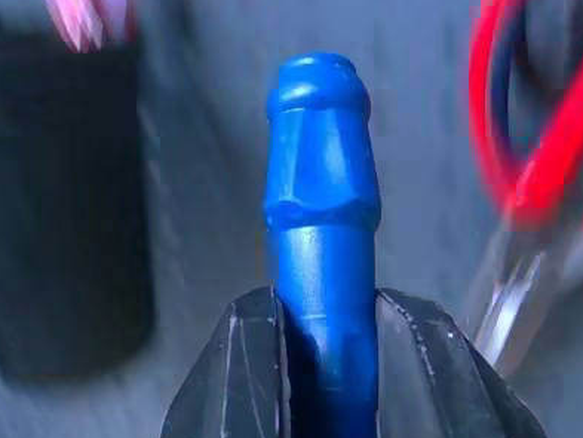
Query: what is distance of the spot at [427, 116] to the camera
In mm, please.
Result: 253 millimeters
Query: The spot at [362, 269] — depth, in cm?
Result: 9.7 centimeters
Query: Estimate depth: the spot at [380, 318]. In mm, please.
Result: 97 millimeters
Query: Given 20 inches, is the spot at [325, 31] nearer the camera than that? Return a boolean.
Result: true
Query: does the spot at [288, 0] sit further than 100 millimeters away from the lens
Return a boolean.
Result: true
